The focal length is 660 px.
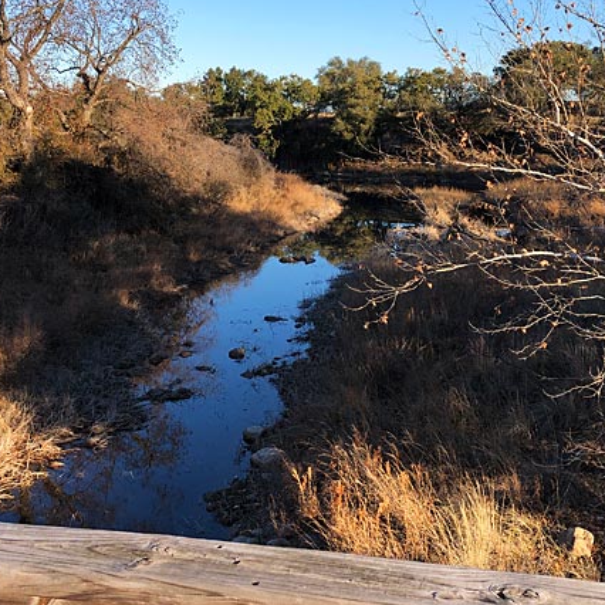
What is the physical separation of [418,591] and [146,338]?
1289 centimetres

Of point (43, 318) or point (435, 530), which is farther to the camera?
point (43, 318)

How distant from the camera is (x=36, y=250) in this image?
1620cm

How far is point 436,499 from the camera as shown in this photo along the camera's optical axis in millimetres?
5852

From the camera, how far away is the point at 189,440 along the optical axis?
9.25 metres

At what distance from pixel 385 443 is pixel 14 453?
4.70 metres

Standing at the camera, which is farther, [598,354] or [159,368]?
[159,368]

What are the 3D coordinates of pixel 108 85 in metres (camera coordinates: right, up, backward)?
(-6.36, 7.11, -21.91)

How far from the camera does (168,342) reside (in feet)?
44.3

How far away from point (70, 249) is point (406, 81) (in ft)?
126

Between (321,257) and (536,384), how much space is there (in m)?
15.0

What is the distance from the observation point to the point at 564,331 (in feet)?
29.3

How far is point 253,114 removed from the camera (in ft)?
175

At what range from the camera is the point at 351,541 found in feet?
17.5

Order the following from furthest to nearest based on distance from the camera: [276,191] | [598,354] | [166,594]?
[276,191]
[598,354]
[166,594]

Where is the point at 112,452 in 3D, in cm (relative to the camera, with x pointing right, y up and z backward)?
(-253, -200, -888)

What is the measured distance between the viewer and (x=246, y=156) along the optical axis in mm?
31188

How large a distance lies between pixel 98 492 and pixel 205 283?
37.0 ft

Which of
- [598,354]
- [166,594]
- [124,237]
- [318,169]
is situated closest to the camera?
[166,594]

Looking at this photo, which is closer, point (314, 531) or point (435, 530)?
point (435, 530)

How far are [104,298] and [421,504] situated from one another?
35.7 ft

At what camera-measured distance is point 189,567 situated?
46.9 inches

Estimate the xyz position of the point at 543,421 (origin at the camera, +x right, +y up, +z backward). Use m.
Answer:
(2.56, -1.26, -6.97)
